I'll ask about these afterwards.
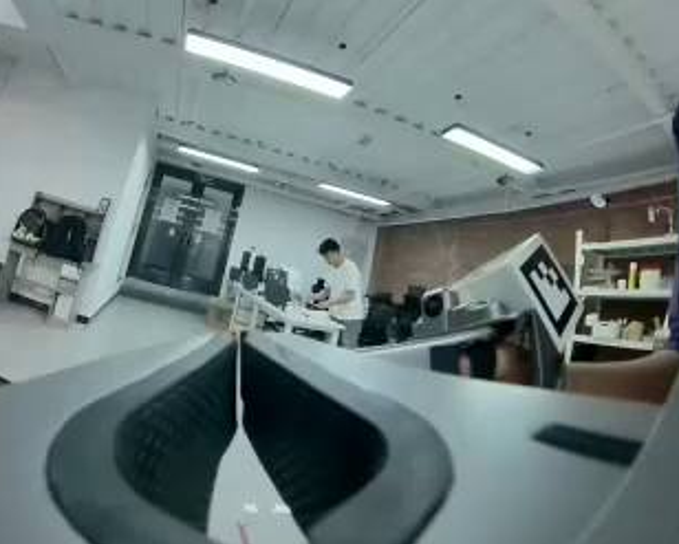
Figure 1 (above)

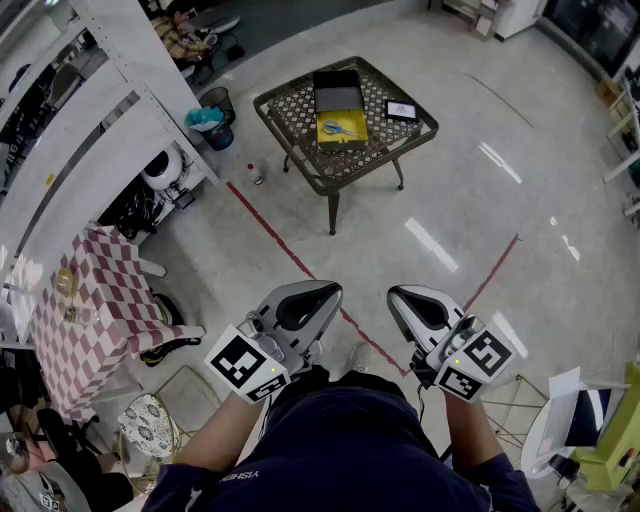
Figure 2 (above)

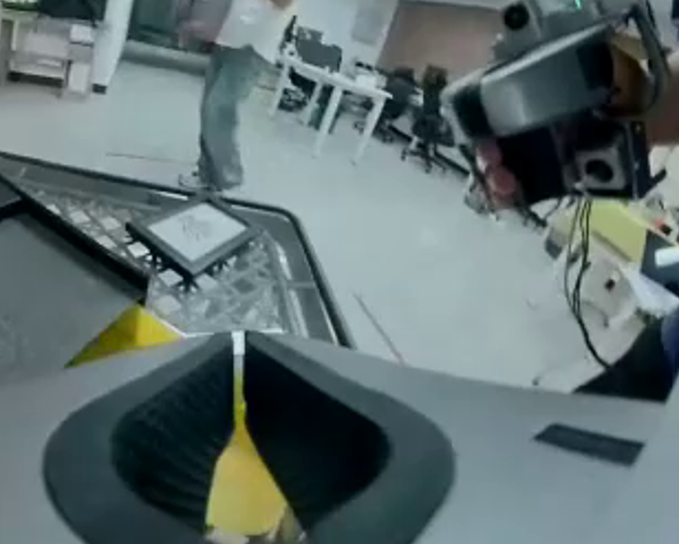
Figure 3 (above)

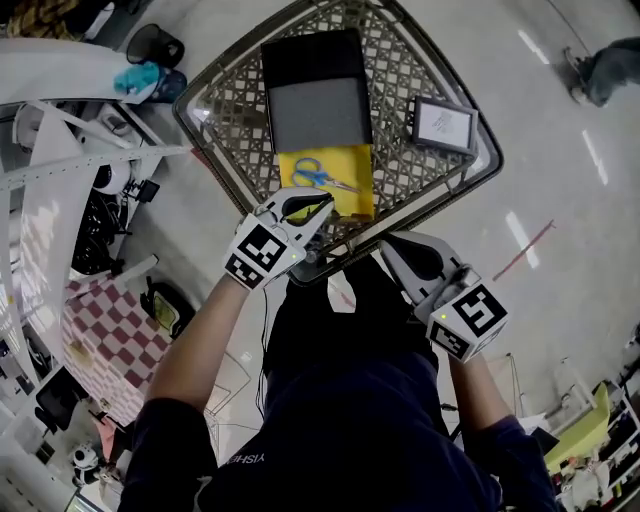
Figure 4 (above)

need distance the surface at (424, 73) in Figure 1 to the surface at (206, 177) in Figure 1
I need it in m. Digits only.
3.76

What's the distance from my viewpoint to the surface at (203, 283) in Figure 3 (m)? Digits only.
0.36

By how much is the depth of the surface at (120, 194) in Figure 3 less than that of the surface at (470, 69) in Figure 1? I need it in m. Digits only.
1.88

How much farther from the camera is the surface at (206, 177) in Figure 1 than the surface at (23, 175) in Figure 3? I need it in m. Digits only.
4.53

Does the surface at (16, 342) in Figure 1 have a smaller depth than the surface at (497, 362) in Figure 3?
no

